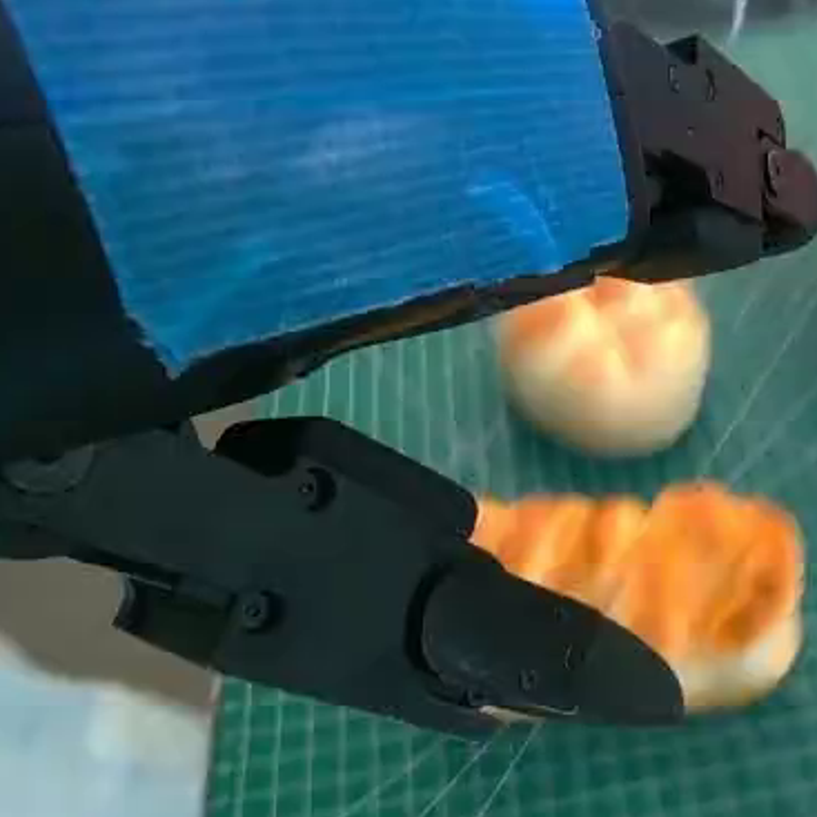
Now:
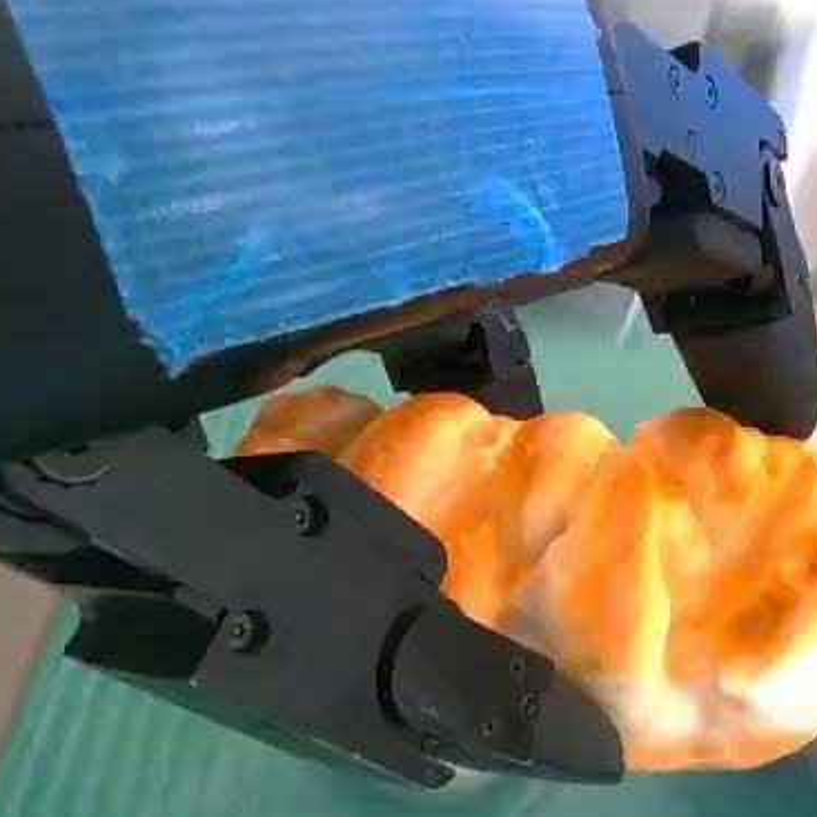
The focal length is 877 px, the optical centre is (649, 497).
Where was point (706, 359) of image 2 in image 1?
moved
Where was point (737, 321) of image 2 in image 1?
moved
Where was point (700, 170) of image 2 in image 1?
on the gripper
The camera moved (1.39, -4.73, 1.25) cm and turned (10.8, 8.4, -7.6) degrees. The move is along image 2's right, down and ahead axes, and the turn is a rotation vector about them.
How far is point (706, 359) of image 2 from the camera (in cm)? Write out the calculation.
In image 1: it moved, so can't triangulate
Estimated depth ~ 13.6 cm
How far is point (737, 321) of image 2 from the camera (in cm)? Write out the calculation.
In image 1: it moved, so can't triangulate
Estimated depth ~ 13.0 cm
